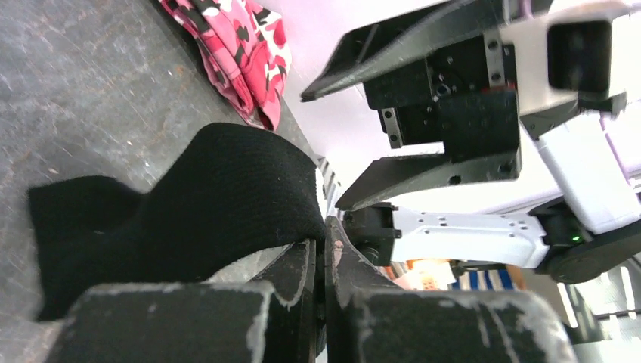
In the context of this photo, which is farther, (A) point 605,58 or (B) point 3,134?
(B) point 3,134

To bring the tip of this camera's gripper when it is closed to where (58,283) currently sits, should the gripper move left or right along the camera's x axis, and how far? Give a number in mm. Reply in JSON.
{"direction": "left", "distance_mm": 163}

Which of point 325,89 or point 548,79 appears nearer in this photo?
point 325,89

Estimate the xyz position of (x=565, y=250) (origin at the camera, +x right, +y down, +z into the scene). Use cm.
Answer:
(30.1, 8.5, 40.6)

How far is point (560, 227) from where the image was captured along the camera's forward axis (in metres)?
0.419

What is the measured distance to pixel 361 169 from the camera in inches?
30.03

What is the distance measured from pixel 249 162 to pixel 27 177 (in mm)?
186

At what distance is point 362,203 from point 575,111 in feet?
0.751

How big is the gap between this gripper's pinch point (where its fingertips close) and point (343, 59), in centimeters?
11.9

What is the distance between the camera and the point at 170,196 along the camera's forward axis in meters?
0.137

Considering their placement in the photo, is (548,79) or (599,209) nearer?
(548,79)

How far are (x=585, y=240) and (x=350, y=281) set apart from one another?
45.1 centimetres

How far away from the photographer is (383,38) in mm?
213

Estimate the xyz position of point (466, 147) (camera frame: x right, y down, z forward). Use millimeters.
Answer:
(102, -26, 236)

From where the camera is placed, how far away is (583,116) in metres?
0.302

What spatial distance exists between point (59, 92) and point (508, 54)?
331 mm

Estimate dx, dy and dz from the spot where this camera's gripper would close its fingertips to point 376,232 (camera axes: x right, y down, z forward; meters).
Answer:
(0.067, 0.045, 0.268)

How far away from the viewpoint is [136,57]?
34.2cm

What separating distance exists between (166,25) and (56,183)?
10.42 inches

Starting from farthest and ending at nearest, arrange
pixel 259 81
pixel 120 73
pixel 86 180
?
pixel 259 81
pixel 120 73
pixel 86 180

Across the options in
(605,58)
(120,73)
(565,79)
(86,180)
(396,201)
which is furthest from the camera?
(396,201)

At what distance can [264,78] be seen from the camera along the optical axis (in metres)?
0.505

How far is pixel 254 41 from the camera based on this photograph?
0.486 m

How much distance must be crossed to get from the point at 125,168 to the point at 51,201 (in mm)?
70

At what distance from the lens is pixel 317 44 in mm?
644

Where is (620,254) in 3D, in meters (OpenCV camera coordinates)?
(0.353, 0.086, 0.388)

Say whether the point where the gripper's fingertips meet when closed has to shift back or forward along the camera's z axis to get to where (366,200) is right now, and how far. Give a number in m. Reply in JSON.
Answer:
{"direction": "forward", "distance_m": 0.065}
